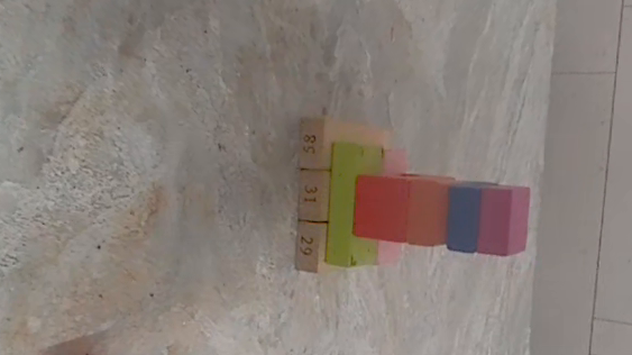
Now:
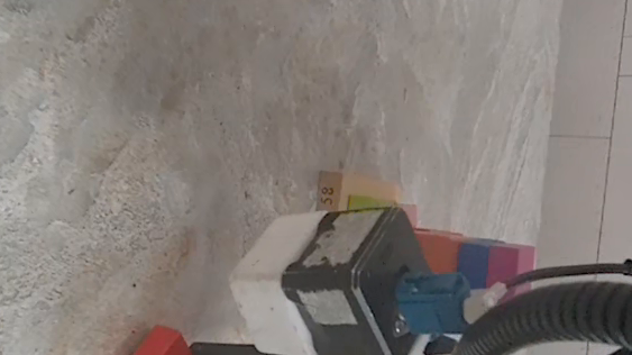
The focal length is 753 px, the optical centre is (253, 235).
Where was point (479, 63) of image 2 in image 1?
out of view
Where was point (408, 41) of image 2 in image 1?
out of view
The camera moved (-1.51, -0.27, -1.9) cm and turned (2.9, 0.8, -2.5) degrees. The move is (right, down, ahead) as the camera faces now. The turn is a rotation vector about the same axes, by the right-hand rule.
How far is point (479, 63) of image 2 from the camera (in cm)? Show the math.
In image 1: out of view, so can't triangulate
Estimated depth ≈ 58.5 cm
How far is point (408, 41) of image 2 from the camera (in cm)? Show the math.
In image 1: out of view, so can't triangulate
Estimated depth ≈ 48.4 cm
